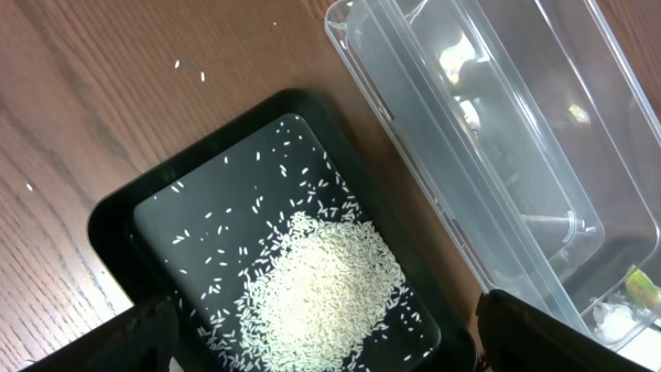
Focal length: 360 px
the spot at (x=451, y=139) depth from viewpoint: 24 centimeters.
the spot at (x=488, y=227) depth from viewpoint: 27 centimeters.
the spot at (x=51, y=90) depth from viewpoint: 26 centimeters.
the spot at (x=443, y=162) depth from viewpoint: 28 centimeters.
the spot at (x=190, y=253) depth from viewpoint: 28 centimeters.
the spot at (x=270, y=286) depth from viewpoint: 29 centimeters.
